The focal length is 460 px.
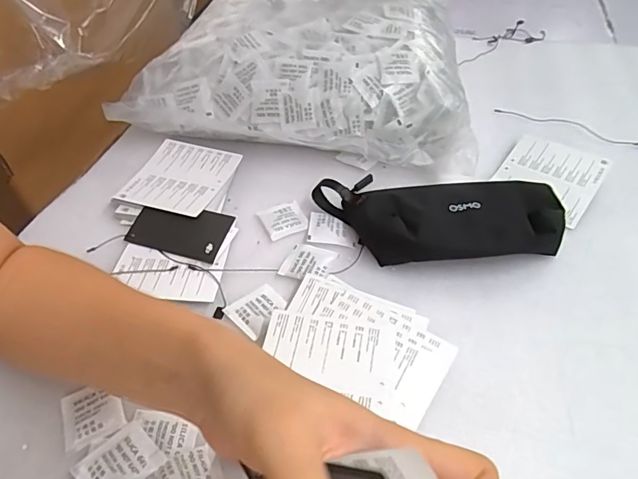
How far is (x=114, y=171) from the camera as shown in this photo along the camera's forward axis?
1.565ft

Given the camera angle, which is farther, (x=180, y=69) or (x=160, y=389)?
(x=180, y=69)

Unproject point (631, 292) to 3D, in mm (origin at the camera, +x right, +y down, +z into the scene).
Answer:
(257, 44, 376)

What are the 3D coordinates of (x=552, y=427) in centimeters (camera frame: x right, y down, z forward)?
(15.3, 12.3, 29.9)

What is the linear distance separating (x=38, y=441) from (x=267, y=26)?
440mm

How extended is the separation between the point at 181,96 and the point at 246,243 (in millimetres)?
189

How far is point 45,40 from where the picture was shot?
18.99 inches

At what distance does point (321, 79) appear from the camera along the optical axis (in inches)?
18.28

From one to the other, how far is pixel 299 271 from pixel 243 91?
209 millimetres

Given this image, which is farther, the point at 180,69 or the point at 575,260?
the point at 180,69

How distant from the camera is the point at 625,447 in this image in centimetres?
28.9

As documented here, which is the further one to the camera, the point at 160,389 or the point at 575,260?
the point at 575,260

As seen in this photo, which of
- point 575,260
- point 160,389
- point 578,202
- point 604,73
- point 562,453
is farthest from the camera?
point 604,73

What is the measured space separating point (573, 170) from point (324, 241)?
0.271 meters

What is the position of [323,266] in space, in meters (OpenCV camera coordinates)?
(0.004, 0.023, 0.386)

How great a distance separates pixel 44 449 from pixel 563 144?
1.759 feet

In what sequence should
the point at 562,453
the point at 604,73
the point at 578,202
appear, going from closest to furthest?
1. the point at 562,453
2. the point at 578,202
3. the point at 604,73

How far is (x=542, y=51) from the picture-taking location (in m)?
0.695

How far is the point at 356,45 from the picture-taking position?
0.480m

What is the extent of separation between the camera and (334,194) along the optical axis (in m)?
0.438

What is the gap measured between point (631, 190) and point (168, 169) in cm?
46.8

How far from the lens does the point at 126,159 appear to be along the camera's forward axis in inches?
19.32

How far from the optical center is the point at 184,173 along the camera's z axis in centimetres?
46.1
